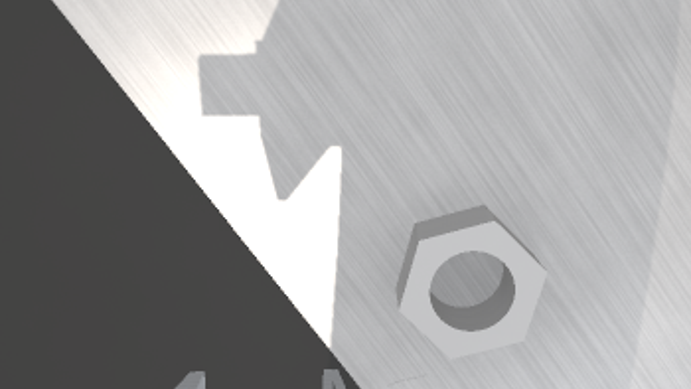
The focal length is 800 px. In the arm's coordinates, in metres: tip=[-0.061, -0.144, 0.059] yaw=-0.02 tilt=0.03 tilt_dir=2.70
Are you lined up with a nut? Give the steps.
Nut: at (479, 319)
Going straight down, the gripper lands at: (296, 257)
Offset right in the picture ≈ 0.056 m
Offset up in the picture ≈ -0.018 m
Picture right, in the arm's axes = (cos(yaw), sin(yaw)) = (cos(-0.02), sin(-0.02)) = (1.000, -0.020)
Picture up, in the arm's axes = (-sin(yaw), cos(yaw)) = (0.020, 1.000)
Move = offset right * picture right + offset up * picture up = 0.056 * (1.000, -0.020) + (-0.018) * (0.020, 1.000) = (0.056, -0.019) m
New position = tip + move = (-0.061, -0.144) + (0.056, -0.019) = (-0.005, -0.163) m
Length of the move = sqrt(0.056^2 + (-0.019)^2) = 0.059 m
Lined up (within 0.02 m)? 0.059 >= 0.02, so no
